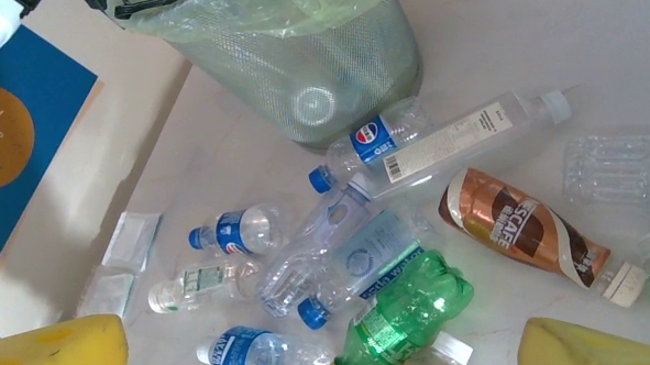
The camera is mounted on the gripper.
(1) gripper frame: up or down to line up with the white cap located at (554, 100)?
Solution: For pointing at the white cap located at (554, 100), the required vertical shift in the gripper frame is down.
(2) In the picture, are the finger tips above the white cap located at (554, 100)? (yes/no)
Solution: No.
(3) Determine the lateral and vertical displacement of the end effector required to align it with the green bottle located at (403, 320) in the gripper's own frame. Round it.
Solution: Go 7 centimeters to the right and 20 centimeters down.
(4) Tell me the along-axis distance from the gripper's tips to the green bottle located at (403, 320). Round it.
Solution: About 21 centimeters along the axis.
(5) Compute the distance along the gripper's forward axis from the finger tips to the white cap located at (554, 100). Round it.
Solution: Approx. 33 centimeters.
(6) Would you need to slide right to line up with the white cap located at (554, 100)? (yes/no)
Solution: yes
